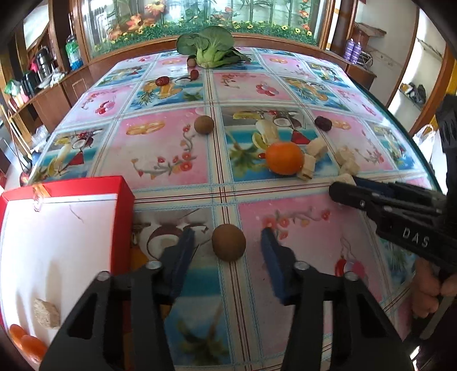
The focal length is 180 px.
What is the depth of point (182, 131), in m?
0.194
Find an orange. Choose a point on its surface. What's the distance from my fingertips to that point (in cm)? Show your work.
Where the fingertips would meet: pixel (226, 234), depth ≈ 13.1 cm
Orange: pixel (283, 156), depth ≈ 14.4 cm
Forward = object depth − fingertip depth = 14.4 − 13.1 = 1.3 cm
Right of the fingertips ≈ 4.8 cm
Down from the fingertips ≈ -6.2 cm
Distance = √(forward² + right² + down²) = √(1.3² + 4.8² + (-6.2)²) = 7.9 cm
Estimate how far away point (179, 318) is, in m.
0.092
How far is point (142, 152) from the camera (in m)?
0.174
